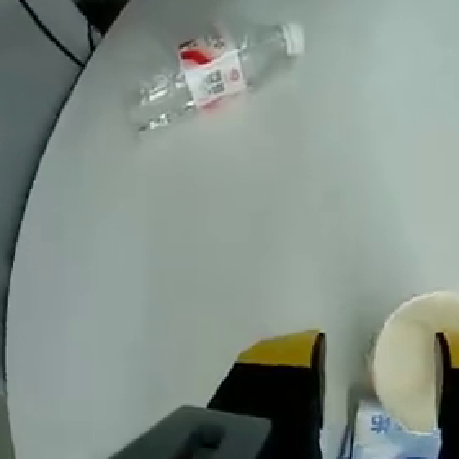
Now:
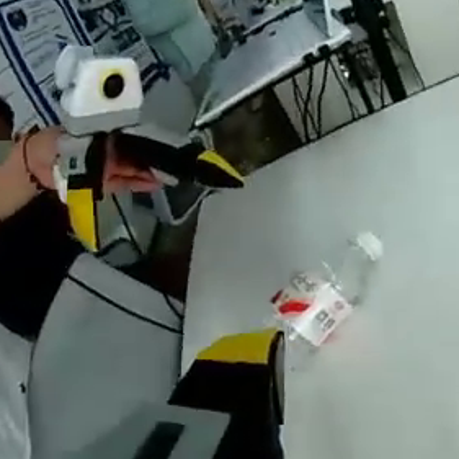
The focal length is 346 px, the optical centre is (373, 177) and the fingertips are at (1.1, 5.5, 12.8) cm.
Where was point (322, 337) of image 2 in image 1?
[205, 99]
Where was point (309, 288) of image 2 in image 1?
[218, 46]
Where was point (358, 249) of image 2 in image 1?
[280, 37]
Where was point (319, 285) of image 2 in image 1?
[228, 47]
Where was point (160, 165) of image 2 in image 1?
out of view
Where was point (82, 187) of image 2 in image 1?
out of view
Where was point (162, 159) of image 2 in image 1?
out of view
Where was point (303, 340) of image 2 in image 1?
[188, 95]
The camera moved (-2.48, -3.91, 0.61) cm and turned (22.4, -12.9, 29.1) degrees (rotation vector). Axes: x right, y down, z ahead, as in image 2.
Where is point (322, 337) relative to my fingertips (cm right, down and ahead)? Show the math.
Same point in image 1: (205, 99)
Lens distortion: too large to triangulate
Estimated depth: about 28.1 cm
Right of the camera: about -4.5 cm
Down from the camera: about 14.2 cm
Offset = (right, down, depth) - fingertips = (-4.5, 14.2, 28.1) - (1.1, 5.5, 12.8) = (-5.6, 8.7, 15.3) cm
Between the fingers? no
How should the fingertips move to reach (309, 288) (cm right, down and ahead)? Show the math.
Same point in image 1: (218, 46)
Lens distortion: too large to triangulate
Estimated depth: about 28.2 cm
Right of the camera: about -5.5 cm
Down from the camera: about 9.5 cm
Offset = (right, down, depth) - fingertips = (-5.5, 9.5, 28.2) - (1.1, 5.5, 12.8) = (-6.6, 4.0, 15.4) cm
Between the fingers? no
